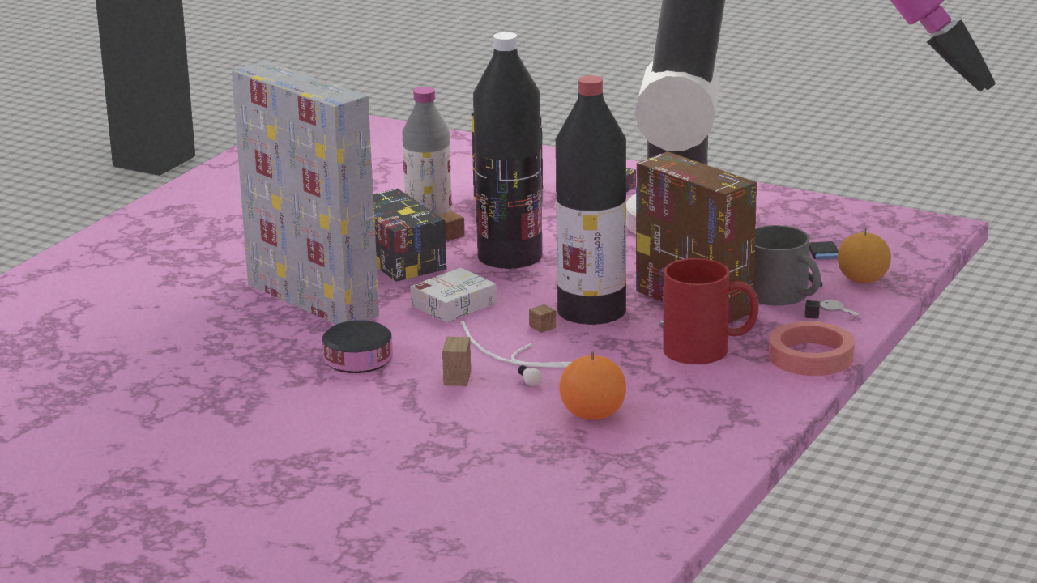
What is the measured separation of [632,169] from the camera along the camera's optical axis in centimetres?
317.5

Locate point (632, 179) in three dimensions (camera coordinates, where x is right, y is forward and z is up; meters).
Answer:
(0.165, 3.172, 0.163)

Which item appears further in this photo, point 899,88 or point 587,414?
point 899,88

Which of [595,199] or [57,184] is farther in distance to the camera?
[57,184]

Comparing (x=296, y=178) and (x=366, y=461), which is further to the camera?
(x=296, y=178)

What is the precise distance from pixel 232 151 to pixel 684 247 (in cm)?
89.2

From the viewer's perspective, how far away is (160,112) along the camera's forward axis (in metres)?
5.467

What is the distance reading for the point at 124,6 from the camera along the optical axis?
5.359 meters

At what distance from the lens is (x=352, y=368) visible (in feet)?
8.671

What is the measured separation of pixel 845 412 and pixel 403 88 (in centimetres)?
219.4

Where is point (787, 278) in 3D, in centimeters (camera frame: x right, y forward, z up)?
(34.3, 278.9, 1.7)

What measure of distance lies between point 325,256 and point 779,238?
592mm

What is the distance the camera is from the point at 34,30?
664.3 cm

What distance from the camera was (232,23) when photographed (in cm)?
667.2

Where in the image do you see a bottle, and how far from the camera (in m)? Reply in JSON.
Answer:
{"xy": [507, 160], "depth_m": 2.862}

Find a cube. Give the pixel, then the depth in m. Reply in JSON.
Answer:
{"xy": [453, 225], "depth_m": 3.010}

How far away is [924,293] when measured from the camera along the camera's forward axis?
9.288 feet

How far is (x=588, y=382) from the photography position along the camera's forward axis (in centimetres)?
248.8

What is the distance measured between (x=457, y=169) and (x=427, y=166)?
255mm
